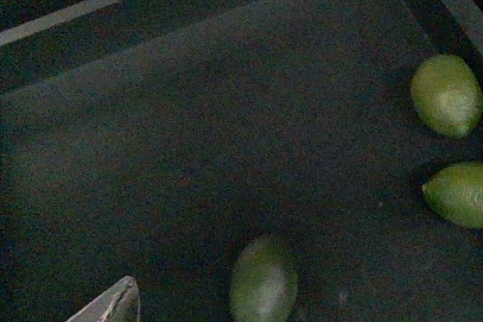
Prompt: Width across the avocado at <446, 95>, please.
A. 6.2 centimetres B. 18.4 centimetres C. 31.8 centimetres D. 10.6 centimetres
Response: A

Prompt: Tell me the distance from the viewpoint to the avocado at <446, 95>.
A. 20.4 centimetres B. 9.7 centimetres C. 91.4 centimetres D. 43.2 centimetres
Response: D

